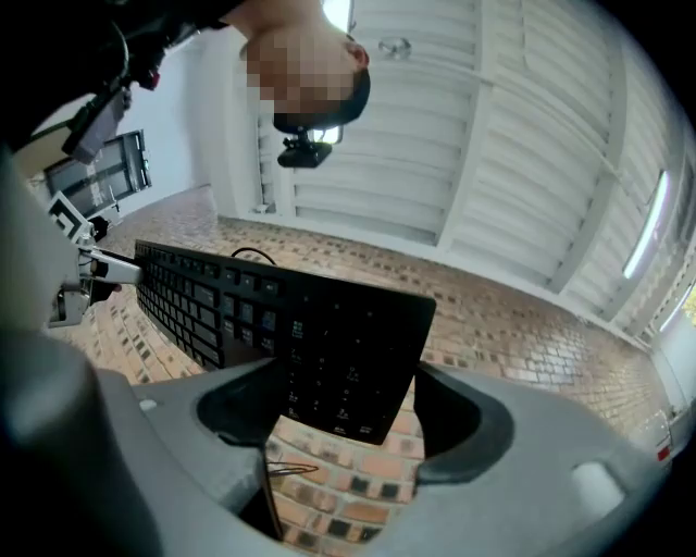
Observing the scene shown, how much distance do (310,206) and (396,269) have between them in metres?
1.177

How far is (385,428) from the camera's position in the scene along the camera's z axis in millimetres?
84

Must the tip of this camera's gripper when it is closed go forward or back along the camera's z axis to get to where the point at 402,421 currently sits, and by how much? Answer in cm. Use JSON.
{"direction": "forward", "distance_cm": 24.3}

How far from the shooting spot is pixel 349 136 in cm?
109.4

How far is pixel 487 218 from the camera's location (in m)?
1.086

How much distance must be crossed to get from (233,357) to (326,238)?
110.1 cm

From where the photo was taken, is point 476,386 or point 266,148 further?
point 266,148

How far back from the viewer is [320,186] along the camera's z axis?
4.714ft

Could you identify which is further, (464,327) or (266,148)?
(266,148)

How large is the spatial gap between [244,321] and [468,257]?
175.0 centimetres

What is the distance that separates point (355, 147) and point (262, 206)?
1077 mm

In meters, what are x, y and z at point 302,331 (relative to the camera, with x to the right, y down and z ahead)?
(-0.025, 0.029, 0.091)

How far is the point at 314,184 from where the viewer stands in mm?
1441

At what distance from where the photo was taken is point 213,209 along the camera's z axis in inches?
66.30

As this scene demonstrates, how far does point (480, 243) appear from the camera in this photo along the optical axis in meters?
1.223

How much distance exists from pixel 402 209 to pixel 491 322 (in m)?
1.100

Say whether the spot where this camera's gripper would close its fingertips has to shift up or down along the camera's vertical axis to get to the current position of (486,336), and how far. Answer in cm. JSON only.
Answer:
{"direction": "down", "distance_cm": 19.1}

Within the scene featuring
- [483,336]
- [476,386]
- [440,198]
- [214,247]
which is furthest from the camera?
[440,198]

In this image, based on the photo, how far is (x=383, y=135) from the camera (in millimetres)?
1018

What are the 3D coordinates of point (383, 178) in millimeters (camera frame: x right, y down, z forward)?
(313, -864, 1232)

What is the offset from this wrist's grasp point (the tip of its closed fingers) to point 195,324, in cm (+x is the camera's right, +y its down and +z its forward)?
(-12.0, -1.7, 0.1)

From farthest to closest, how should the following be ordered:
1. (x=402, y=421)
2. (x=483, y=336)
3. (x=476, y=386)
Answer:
(x=483, y=336) → (x=402, y=421) → (x=476, y=386)

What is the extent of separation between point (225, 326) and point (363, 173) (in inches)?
59.78

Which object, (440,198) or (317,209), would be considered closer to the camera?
(440,198)

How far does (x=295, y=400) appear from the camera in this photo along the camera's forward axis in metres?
0.094

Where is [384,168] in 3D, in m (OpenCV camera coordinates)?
(0.315, -0.935, 1.175)

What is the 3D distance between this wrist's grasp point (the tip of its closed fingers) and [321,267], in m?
0.780
